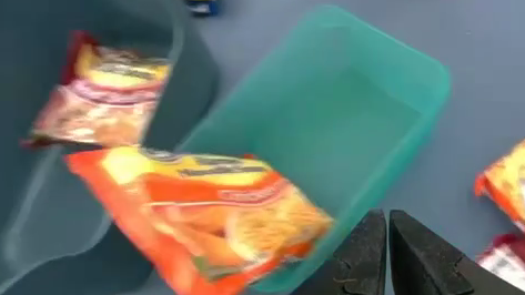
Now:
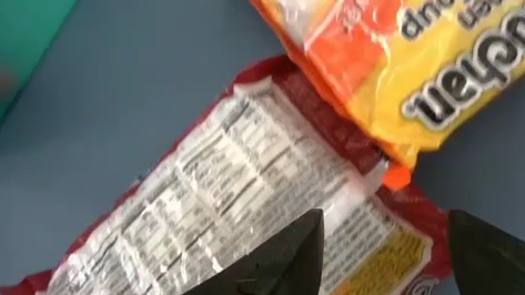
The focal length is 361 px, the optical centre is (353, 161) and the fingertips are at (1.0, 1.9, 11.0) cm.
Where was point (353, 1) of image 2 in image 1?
out of view
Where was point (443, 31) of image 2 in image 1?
out of view
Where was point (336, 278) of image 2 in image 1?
out of view
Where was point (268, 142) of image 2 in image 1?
[523, 282]
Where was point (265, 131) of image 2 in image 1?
[520, 276]
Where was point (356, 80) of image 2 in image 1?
out of view
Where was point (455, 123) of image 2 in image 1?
out of view
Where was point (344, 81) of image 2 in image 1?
out of view
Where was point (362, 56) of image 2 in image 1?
out of view
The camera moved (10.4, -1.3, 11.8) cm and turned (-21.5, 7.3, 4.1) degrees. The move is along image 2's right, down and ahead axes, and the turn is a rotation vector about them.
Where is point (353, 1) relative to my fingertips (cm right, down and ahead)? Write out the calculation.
Same point in image 1: out of view, so can't triangulate
Depth by eye ≈ 11.5 cm
Right of the camera = (x − centre x) × depth / focal length = (353 − 353) × 11.5 / 361 = 0.0 cm
Down from the camera = (y − centre y) × depth / focal length = (1 − 161) × 11.5 / 361 = -5.1 cm
Offset = (right, down, depth) − fingertips = (0.0, -5.1, 11.5) − (1.0, 1.9, 11.0) = (-1.0, -7.0, 0.5) cm
Between the fingers? no
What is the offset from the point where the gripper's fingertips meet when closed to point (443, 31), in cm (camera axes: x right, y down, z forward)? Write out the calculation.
Same point in image 1: out of view, so can't triangulate
Depth by eye ≈ 11.5 cm
Right of the camera = (x − centre x) × depth / focal length = (443 − 353) × 11.5 / 361 = 2.9 cm
Down from the camera = (y − centre y) × depth / focal length = (31 − 161) × 11.5 / 361 = -4.1 cm
Offset = (right, down, depth) − fingertips = (2.9, -4.1, 11.5) − (1.0, 1.9, 11.0) = (1.9, -6.0, 0.5) cm
Between the fingers? no
